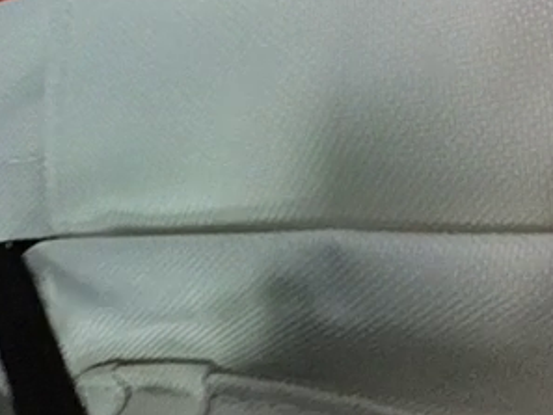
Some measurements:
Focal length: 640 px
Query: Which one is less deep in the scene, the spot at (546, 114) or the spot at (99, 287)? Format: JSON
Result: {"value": "spot at (546, 114)"}
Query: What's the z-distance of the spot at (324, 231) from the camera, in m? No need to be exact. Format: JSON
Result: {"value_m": 0.09}
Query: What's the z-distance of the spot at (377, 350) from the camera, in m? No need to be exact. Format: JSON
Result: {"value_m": 0.09}
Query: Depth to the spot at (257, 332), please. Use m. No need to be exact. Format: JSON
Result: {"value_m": 0.10}
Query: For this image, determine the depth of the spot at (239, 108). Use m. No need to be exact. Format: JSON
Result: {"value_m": 0.09}
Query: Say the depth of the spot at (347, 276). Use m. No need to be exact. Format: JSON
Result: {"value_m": 0.09}
